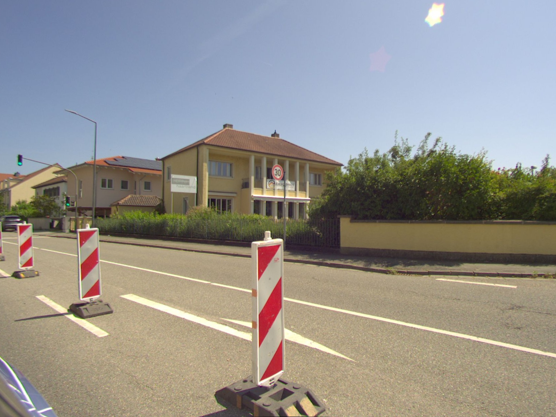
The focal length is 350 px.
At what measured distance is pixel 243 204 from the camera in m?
30.0

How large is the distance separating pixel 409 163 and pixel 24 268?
12061 millimetres

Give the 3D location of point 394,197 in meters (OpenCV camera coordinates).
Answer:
(3.93, -0.36, 11.48)

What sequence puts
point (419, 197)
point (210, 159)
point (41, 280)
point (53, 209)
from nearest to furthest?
point (41, 280) → point (419, 197) → point (210, 159) → point (53, 209)

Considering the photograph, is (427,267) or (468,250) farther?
(468,250)

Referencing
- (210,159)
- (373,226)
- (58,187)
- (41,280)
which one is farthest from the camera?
(58,187)

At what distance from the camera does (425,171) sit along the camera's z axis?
34.5ft

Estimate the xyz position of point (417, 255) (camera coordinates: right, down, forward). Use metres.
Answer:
(4.25, 1.39, 10.39)

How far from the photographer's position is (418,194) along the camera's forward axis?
10.7 metres

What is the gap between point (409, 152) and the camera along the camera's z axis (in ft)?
36.2

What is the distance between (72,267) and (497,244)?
40.0ft

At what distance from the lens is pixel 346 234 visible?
465 inches

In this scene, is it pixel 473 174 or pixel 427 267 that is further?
pixel 473 174

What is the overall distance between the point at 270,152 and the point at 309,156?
17.1 feet

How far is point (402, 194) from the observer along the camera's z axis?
35.6 feet

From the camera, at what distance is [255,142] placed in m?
32.2

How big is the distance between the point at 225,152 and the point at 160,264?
17945mm

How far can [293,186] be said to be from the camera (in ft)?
105

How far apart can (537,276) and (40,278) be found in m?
11.5

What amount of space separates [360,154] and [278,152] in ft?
69.3

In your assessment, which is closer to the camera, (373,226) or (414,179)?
(414,179)

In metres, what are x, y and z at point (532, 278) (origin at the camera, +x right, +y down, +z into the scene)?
(5.71, 1.52, 7.56)

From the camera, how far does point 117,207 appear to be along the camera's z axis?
108 feet
